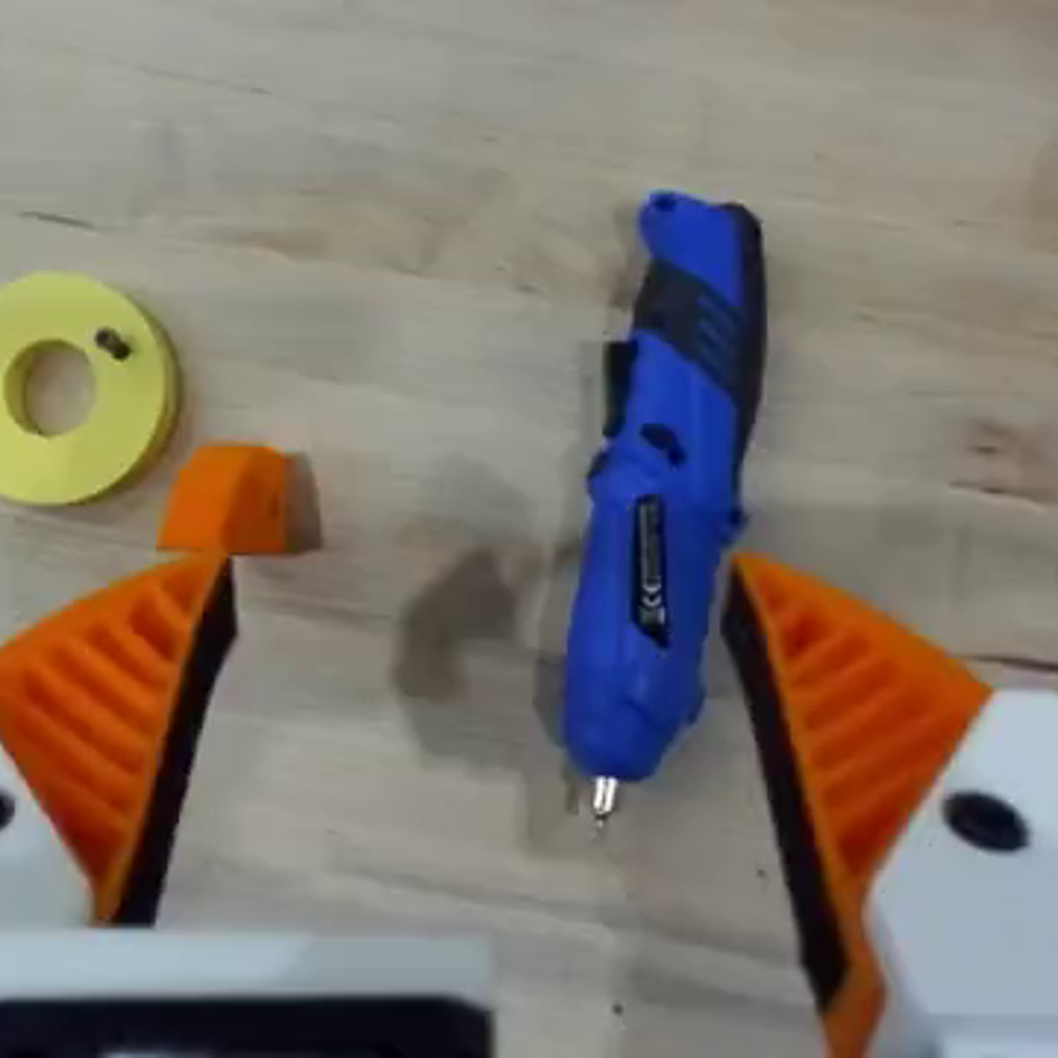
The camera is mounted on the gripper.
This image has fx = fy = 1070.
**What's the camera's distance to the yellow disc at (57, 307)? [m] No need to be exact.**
0.41

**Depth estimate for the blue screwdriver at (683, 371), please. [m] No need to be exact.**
0.36

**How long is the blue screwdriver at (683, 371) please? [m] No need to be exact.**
0.20

